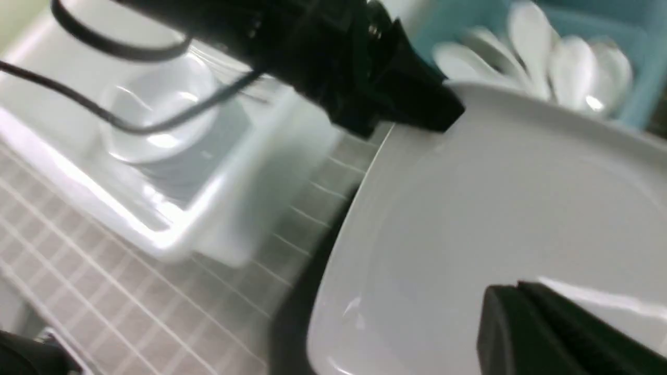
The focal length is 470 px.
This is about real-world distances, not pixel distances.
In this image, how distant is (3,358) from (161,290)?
0.541ft

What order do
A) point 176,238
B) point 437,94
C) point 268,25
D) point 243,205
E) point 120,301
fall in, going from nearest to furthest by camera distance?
point 268,25 < point 437,94 < point 176,238 < point 243,205 < point 120,301

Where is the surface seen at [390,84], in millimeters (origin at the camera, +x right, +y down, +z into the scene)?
(26, -61, 257)

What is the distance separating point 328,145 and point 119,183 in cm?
30.2

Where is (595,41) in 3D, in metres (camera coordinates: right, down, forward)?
(0.303, -0.185, 0.570)

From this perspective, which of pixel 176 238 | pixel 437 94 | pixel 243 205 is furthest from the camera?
pixel 243 205

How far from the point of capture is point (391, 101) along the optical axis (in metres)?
0.264

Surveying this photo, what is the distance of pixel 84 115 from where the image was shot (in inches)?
26.91

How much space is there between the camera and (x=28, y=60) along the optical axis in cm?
60.7

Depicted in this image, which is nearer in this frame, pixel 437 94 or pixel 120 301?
pixel 437 94

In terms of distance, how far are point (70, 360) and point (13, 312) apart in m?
0.325

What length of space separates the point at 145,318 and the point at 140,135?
0.698ft

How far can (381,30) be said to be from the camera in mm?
251

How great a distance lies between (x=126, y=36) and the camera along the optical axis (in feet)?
2.255

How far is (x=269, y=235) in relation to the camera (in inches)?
21.86

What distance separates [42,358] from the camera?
0.527 metres

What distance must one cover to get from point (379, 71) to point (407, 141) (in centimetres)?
6.6

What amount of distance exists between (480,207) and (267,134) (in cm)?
23.2

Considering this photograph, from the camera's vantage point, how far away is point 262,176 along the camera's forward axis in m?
0.483

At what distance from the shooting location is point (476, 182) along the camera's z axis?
0.290 metres

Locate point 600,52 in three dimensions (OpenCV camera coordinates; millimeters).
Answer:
(276, -155, 510)

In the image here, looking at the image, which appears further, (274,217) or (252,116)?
(252,116)

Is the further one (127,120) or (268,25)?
(127,120)
